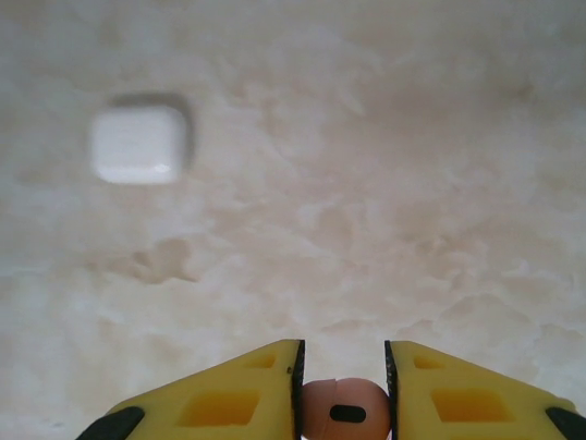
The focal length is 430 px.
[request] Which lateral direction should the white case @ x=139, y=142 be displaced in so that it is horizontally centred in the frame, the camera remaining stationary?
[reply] right
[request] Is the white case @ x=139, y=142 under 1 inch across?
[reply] No.
